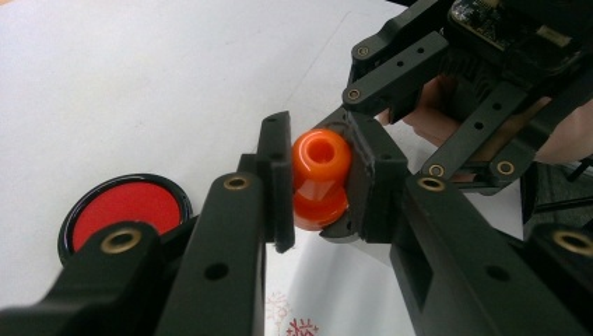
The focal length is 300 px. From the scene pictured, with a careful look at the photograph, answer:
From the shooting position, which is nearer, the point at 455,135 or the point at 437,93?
the point at 455,135

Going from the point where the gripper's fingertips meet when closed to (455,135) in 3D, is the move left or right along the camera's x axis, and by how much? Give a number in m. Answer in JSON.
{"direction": "right", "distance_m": 0.053}

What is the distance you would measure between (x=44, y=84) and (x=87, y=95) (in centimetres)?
3.6

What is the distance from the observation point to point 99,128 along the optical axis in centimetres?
22.0

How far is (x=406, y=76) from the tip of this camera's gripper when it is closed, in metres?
0.058

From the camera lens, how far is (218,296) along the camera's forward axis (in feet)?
0.153

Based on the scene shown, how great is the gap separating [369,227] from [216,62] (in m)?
0.245

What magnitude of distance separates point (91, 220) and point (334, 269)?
141 mm

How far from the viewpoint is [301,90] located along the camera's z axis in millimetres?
273

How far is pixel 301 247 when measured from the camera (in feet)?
0.612

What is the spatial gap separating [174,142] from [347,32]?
9.08 inches

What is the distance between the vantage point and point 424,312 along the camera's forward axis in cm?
6.6

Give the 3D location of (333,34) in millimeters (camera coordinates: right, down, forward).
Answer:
(41, -148, 335)

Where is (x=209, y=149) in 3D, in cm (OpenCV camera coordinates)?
(-6.4, -1.4, 22.2)

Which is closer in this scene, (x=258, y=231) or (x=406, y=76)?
(x=258, y=231)

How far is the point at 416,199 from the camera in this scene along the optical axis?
0.069 metres

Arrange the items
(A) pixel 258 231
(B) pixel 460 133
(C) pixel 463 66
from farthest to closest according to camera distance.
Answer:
(C) pixel 463 66 > (B) pixel 460 133 > (A) pixel 258 231

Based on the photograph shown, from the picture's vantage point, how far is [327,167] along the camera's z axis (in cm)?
9.7

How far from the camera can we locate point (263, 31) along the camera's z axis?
32.1 cm

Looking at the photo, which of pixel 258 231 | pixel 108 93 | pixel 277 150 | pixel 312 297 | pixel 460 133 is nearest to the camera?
pixel 258 231

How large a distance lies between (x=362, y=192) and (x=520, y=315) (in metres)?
0.048

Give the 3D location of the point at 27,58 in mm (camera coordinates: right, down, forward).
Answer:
(-226, -92, 252)

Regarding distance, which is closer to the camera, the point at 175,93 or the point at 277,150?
the point at 277,150

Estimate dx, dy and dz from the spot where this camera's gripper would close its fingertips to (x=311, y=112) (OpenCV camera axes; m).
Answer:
(0.008, -0.042, 0.150)

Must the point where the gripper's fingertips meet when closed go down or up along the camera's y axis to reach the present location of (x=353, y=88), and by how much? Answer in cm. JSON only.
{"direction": "up", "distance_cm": 2.9}

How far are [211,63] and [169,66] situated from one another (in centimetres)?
3.7

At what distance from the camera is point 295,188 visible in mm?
102
